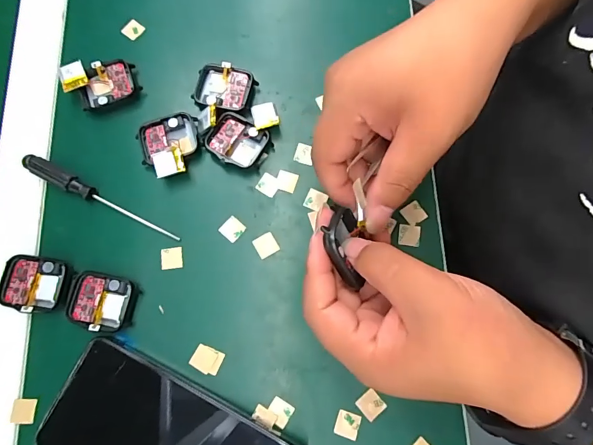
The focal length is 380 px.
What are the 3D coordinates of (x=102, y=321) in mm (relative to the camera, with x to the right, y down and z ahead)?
(-135, 69, 265)

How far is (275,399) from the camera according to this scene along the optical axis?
0.26 m

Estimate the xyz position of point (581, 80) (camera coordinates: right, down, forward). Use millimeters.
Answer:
(155, -78, 208)

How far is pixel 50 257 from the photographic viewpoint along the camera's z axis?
0.908 ft

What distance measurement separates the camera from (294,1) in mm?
332

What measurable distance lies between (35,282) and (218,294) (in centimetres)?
13.0

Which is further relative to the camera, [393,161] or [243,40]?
[243,40]

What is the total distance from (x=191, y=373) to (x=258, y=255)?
92 mm

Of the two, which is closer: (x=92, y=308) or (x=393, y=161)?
(x=393, y=161)

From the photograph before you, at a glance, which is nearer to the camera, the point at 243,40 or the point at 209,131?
the point at 209,131

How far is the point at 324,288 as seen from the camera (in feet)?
0.68

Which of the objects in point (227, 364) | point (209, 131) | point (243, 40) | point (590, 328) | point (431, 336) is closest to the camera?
point (431, 336)

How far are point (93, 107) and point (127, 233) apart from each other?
4.19 inches

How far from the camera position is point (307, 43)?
0.32m

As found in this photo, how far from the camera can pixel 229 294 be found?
27.4 cm

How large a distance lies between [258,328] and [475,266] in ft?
0.56

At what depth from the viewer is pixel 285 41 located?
1.064 ft

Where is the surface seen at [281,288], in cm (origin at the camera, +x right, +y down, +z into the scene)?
(-1.1, 4.8, 27.5)

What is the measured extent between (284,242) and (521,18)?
193 mm

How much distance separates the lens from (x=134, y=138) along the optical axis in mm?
300

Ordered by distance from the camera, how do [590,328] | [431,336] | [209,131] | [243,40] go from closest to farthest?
[431,336]
[590,328]
[209,131]
[243,40]

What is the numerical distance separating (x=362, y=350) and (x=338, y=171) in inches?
4.01

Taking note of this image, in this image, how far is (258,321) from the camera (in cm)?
27.1
